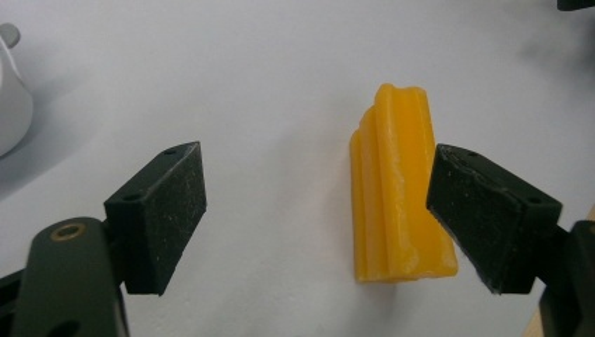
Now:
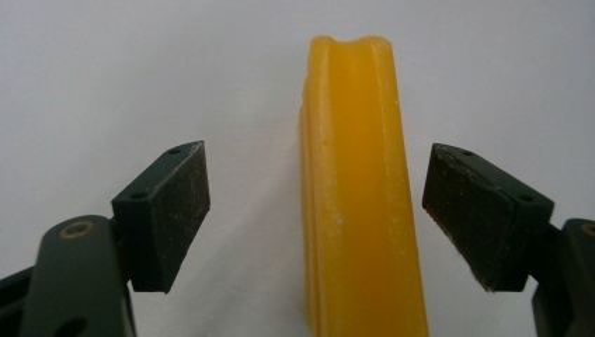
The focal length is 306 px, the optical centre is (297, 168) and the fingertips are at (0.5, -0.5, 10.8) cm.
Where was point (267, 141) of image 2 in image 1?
[326, 154]
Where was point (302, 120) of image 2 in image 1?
[359, 139]
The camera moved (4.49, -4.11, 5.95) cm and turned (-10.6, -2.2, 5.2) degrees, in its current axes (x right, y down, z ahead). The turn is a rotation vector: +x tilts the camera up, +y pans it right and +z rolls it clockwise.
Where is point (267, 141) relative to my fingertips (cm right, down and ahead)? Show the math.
In image 1: (326, 154)
Lens distortion: small
Without the rotation = (326, 154) rotated by (10.6, 2.2, -5.2) degrees = (335, 93)
Disparity in x = 335 − 267 = 68 px
Pixels from centre = 335 − 297 = 38 px
Depth = (focal length × move right − pixels from centre × move ahead) / disparity = (306 × 4.49 − 38 × 5.95) / 68 = (1373.94 − 226.1) / 68 = 1147.84 / 68 = 16.9 cm
Right of the camera = (x − centre x) × depth / focal length = (267 − 297) × 16.9 / 306 = -1.7 cm
Down from the camera = (y − centre y) × depth / focal length = (141 − 168) × 16.9 / 306 = -1.5 cm
From the fingertips = (right, down, depth) − fingertips = (-1.7, -1.5, 16.9) − (0.5, -0.5, 10.8) = (-2.2, -1.0, 6.1) cm
Would closing now pinch that exact spot? no
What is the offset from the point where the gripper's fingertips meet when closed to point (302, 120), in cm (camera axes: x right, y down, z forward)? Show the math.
In image 1: (359, 139)
Lens distortion: small
Without the rotation = (359, 139) rotated by (10.6, 2.2, -5.2) degrees = (368, 73)
Disparity in x = 368 − 302 = 66 px
Pixels from centre = 368 − 297 = 71 px
Depth = (focal length × move right − pixels from centre × move ahead) / disparity = (306 × 4.49 − 71 × 5.95) / 66 = (1373.94 − 422.45) / 66 = 951.49 / 66 = 14.4 cm
Right of the camera = (x − centre x) × depth / focal length = (302 − 297) × 14.4 / 306 = 0.2 cm
Down from the camera = (y − centre y) × depth / focal length = (120 − 168) × 14.4 / 306 = -2.3 cm
From the fingertips = (right, down, depth) − fingertips = (0.2, -2.3, 14.4) − (0.5, -0.5, 10.8) = (-0.3, -1.8, 3.6) cm
Would closing now pinch that exact spot? no
